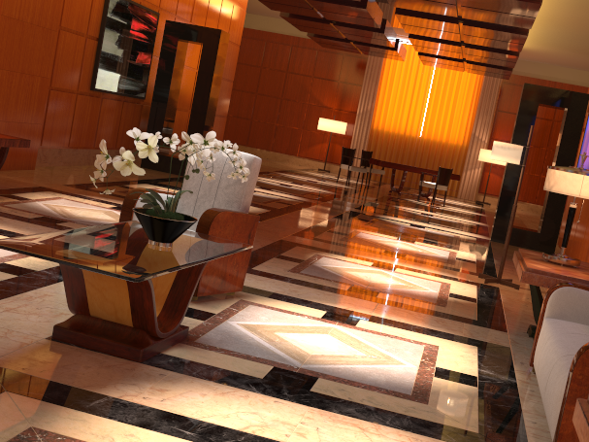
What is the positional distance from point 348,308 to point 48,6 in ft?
21.2

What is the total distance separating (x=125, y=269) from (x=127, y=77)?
10.4m

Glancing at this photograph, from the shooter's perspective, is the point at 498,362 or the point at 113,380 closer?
the point at 113,380

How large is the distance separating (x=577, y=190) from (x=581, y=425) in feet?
12.0

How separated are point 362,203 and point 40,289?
37.1 ft

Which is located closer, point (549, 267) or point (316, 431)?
point (316, 431)

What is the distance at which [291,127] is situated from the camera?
25.8 meters

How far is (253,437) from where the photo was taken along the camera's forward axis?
3363 mm

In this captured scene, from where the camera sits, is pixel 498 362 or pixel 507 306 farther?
pixel 507 306

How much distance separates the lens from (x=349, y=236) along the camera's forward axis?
1050cm

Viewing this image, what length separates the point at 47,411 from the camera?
3229 millimetres

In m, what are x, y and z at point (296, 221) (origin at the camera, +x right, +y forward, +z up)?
(0.03, 11.06, 0.00)

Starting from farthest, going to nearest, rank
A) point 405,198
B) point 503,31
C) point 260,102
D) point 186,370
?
point 260,102 → point 405,198 → point 503,31 → point 186,370

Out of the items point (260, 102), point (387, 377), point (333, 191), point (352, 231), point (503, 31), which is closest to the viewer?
point (387, 377)

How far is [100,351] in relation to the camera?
13.3 feet

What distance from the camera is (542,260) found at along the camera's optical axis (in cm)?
610

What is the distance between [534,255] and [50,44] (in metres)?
7.07

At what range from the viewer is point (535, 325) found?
251 inches

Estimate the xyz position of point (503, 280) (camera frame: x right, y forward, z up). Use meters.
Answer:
(2.15, 8.86, -0.61)

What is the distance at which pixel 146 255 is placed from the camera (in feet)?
13.3

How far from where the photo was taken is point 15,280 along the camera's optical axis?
5.13 m

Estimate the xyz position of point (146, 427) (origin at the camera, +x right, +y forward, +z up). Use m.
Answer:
(-0.56, 3.25, -0.78)

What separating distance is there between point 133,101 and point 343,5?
3818mm
